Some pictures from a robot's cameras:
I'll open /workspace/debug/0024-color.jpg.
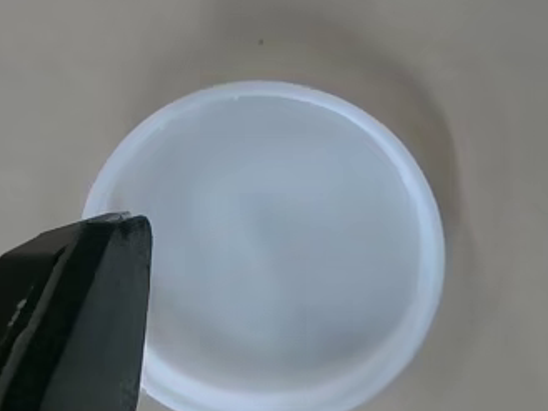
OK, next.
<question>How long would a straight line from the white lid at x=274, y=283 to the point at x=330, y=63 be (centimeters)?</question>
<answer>around 4.0 cm</answer>
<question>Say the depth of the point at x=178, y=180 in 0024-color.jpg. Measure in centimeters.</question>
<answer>around 11.6 cm</answer>
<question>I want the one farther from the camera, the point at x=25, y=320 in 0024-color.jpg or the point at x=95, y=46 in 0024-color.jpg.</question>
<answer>the point at x=95, y=46 in 0024-color.jpg</answer>
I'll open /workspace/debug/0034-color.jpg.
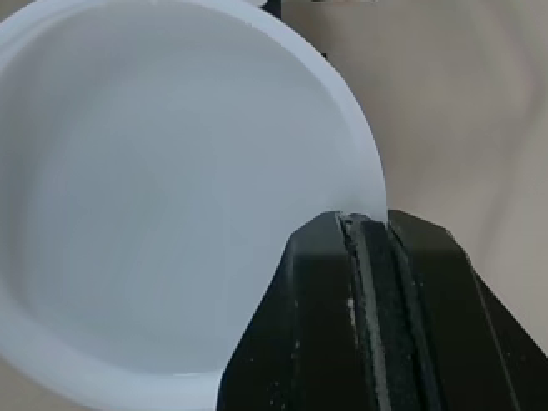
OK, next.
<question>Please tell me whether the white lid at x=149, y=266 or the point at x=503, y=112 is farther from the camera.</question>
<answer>the point at x=503, y=112</answer>
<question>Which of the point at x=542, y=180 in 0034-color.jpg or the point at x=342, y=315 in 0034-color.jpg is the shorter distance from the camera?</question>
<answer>the point at x=342, y=315 in 0034-color.jpg</answer>
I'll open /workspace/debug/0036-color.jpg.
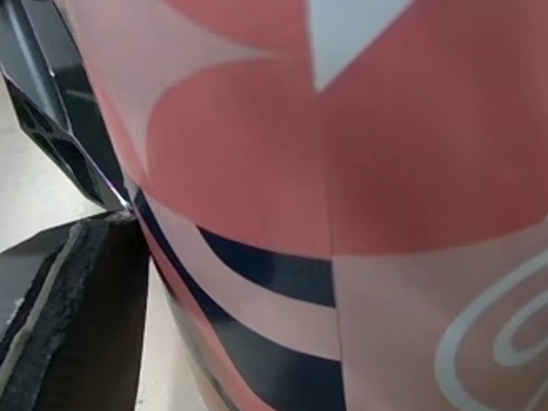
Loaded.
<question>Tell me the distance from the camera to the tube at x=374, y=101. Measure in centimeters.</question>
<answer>around 5.1 cm</answer>
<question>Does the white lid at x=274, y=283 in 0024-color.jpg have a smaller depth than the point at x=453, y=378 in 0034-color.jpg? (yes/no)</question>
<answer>no</answer>
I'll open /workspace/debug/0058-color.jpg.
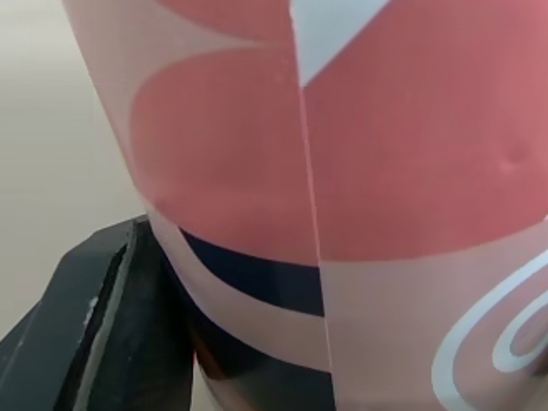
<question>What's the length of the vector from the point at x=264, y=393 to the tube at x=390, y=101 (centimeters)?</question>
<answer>around 4.1 cm</answer>
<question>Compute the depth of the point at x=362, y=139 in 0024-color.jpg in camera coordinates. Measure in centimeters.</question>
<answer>around 11.4 cm</answer>
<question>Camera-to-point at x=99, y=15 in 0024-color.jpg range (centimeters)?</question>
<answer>around 11.4 cm</answer>
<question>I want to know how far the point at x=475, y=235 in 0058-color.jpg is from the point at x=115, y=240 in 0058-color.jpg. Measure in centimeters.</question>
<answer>around 4.1 cm</answer>
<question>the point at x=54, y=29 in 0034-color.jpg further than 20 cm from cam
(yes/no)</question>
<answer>no</answer>
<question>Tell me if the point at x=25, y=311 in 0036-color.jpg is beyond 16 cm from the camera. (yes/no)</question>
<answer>no</answer>
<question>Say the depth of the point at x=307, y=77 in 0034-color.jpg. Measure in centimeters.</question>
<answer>around 9.8 cm</answer>
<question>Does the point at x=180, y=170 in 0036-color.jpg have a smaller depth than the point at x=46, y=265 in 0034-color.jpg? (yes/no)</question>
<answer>yes</answer>
